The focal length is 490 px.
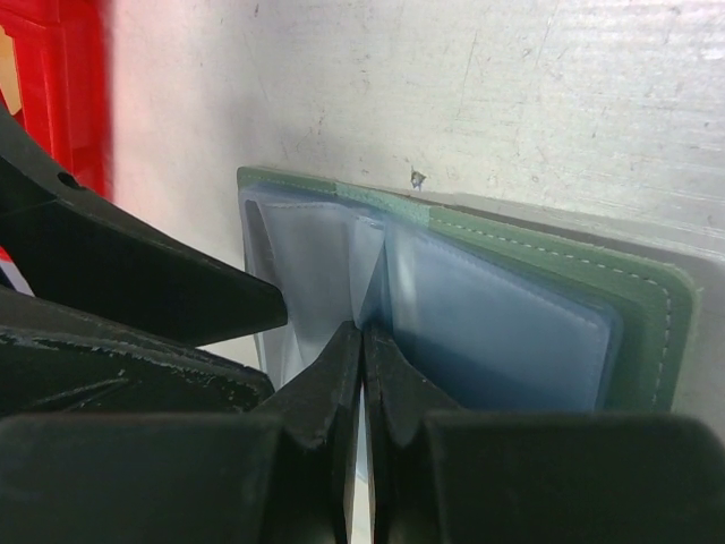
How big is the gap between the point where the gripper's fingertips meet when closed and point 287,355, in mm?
49

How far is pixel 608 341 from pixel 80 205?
14.7 cm

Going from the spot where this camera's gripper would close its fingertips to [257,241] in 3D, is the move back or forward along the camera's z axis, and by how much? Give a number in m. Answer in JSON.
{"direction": "forward", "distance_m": 0.030}

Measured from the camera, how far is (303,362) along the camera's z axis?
180mm

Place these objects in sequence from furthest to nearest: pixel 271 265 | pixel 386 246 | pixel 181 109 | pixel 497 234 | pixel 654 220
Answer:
pixel 181 109
pixel 271 265
pixel 386 246
pixel 497 234
pixel 654 220

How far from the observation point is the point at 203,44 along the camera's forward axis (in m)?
0.195

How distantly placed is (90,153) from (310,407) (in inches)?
13.36

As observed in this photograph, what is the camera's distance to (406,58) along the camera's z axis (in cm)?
11.6

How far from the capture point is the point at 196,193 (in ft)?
0.797

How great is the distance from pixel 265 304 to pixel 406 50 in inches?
3.63

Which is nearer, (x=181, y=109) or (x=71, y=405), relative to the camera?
(x=71, y=405)

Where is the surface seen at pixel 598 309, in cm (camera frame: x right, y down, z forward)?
(4.4, 0.7, 9.0)

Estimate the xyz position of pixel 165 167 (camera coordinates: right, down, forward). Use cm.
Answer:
(-10.7, -5.7, 26.8)

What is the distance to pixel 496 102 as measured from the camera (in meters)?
0.100

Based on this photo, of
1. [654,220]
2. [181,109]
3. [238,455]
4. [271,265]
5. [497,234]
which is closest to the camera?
[238,455]

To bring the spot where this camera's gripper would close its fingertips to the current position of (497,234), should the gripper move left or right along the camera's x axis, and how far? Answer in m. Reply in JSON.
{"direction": "right", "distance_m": 0.029}

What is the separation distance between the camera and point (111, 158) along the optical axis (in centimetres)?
35.3

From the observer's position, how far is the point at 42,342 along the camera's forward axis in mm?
110

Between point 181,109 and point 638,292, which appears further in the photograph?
point 181,109

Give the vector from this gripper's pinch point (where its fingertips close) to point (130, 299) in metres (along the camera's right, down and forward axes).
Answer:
(-0.076, -0.009, 0.012)

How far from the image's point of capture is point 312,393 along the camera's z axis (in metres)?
0.088

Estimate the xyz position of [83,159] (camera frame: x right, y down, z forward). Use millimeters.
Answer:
(-195, -79, 344)

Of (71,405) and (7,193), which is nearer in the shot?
(71,405)

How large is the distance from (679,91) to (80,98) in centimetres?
33.2

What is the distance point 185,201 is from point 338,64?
5.98 inches

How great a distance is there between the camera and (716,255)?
7.7 centimetres
